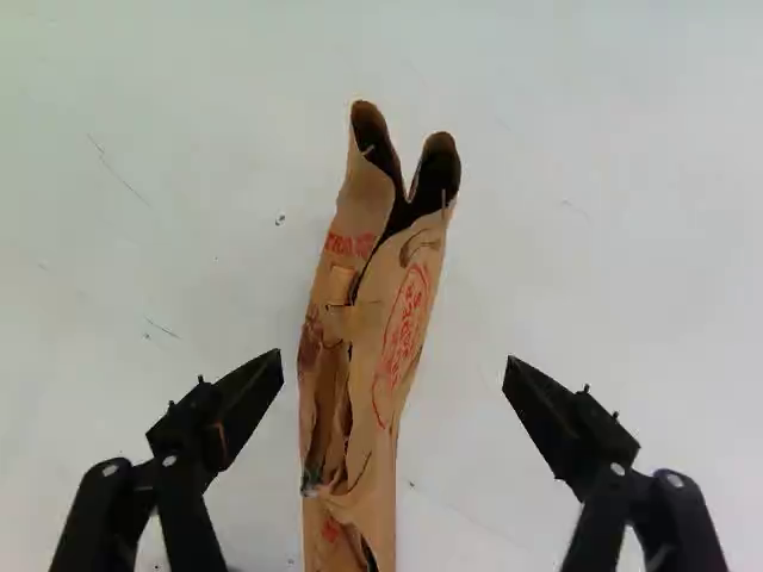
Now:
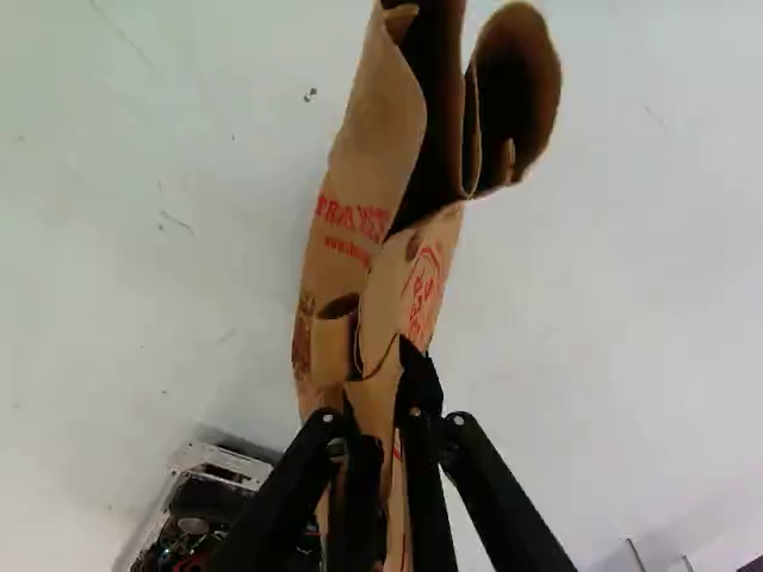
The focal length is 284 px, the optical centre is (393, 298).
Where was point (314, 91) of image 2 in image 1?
[282, 217]
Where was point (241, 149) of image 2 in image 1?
[224, 266]
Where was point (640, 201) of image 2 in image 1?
[583, 277]
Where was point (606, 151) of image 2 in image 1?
[538, 240]
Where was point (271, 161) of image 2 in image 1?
[249, 273]
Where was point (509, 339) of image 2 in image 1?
[491, 419]
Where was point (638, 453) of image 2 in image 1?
hidden
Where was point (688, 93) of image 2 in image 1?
[599, 186]
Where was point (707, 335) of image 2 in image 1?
[698, 396]
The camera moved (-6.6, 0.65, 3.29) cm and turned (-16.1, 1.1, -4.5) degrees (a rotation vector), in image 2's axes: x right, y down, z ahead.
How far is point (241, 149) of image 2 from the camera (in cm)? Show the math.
Same point in image 1: (224, 266)
Lens distortion: small
Corrected for the turn = (224, 266) rotated by (16.1, -1.1, 4.5) degrees = (209, 164)
Disparity in x = 209 − 241 = -32 px
Pixels from centre = 209 − 393 = -184 px
Depth = (focal length × move right − pixels from centre × move ahead) / disparity = (284 × (-6.6) − (-184) × 3.29) / (-32) = (-1874.4 − (-605.36)) / (-32) = -1269.04 / (-32) = 39.7 cm
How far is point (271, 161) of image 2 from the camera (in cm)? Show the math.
Same point in image 1: (249, 273)
Lens distortion: small
Corrected for the turn = (249, 273) rotated by (16.1, -1.1, 4.5) degrees = (237, 175)
Disparity in x = 237 − 271 = -34 px
Pixels from centre = 237 − 393 = -156 px
Depth = (focal length × move right − pixels from centre × move ahead) / disparity = (284 × (-6.6) − (-156) × 3.29) / (-34) = (-1874.4 − (-513.24)) / (-34) = -1361.16 / (-34) = 40.0 cm
